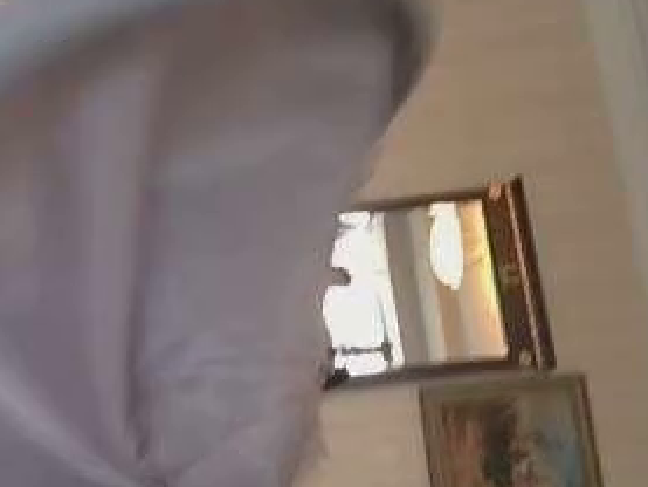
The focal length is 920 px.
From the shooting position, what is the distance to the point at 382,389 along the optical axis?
361.9 centimetres

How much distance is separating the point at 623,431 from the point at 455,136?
1.32m

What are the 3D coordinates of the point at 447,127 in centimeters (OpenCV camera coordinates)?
(48.8, -46.7, 390.5)

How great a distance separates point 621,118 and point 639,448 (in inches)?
51.60

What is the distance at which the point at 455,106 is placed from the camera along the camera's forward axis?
393.0 cm

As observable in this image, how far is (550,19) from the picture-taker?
4.05 meters

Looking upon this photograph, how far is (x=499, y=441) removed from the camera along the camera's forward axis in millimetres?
3572

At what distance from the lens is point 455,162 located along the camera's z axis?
3865mm

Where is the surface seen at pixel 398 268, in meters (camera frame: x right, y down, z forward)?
(0.283, 0.101, 3.709)

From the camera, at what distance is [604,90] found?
3.97 m

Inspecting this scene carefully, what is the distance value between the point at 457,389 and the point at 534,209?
79.1 centimetres

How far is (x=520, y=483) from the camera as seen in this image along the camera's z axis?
3535mm

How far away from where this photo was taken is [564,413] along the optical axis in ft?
11.85

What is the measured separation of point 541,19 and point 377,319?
144.8 centimetres

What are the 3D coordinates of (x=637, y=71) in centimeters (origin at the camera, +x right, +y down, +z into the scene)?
(124.0, -68.5, 399.0)

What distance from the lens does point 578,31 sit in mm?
4034
